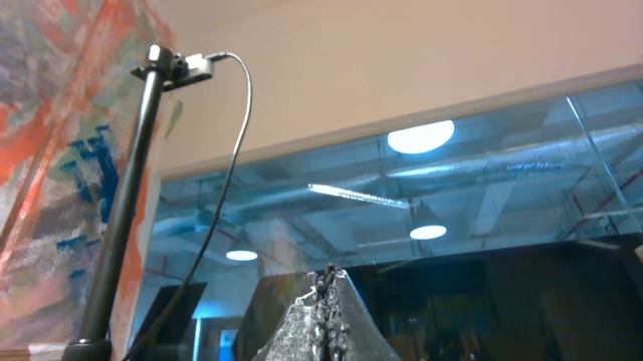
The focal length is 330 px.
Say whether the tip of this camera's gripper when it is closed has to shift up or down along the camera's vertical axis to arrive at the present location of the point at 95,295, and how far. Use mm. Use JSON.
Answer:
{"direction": "down", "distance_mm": 58}

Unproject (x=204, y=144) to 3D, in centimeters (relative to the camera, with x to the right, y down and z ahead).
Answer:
(-52.5, -15.8, 150.2)

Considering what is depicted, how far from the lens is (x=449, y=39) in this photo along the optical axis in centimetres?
121.8

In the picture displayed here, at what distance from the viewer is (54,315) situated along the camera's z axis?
977 mm

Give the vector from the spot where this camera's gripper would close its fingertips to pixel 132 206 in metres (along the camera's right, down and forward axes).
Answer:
(-0.169, -0.010, 0.200)

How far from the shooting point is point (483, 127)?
3.851 feet

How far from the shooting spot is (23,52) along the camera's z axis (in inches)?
41.02

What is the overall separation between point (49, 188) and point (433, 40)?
4.701 ft

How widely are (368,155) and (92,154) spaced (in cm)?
103.7

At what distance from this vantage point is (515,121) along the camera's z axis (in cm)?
115.1

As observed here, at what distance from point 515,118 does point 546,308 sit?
64.0 centimetres

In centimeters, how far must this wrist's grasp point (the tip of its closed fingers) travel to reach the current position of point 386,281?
103.0

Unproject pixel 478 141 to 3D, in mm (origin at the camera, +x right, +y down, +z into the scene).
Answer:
(575, -134, 1163)

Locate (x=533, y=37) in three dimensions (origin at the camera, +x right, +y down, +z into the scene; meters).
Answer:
(0.743, -0.489, 1.112)

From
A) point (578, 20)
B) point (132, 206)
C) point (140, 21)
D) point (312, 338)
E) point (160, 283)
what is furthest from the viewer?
point (140, 21)

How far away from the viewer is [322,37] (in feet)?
4.75

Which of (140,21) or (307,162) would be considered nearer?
(307,162)

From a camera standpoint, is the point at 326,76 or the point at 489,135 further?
the point at 326,76

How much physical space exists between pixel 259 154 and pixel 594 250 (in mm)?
1161

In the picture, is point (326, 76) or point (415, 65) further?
point (326, 76)

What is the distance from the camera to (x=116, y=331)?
3.754ft

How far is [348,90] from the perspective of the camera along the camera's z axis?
130.0cm

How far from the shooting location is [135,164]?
31.2 cm

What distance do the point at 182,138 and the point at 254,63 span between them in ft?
1.65

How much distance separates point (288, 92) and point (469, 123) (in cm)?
73.7

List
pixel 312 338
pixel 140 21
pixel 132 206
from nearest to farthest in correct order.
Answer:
pixel 312 338 → pixel 132 206 → pixel 140 21

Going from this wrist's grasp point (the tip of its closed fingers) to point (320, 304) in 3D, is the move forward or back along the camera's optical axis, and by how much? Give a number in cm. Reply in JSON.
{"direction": "back", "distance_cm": 2.0}
